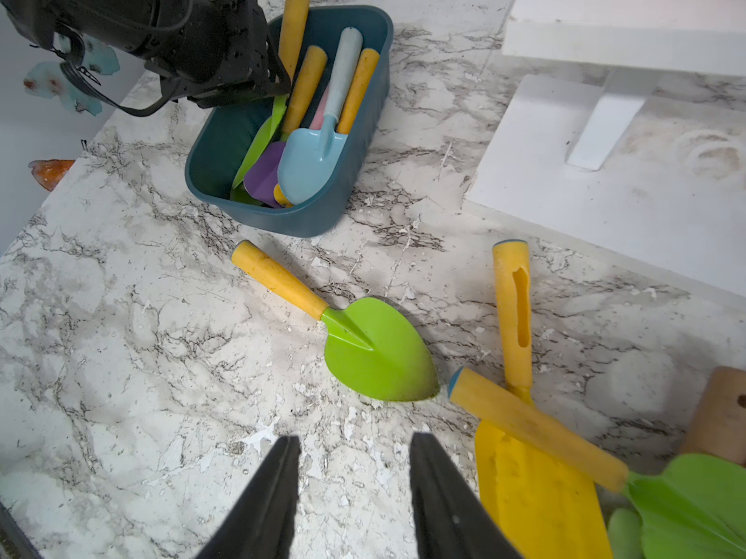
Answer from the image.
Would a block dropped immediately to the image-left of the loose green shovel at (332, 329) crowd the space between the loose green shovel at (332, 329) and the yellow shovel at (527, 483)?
no

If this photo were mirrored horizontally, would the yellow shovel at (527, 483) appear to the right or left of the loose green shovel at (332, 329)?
left

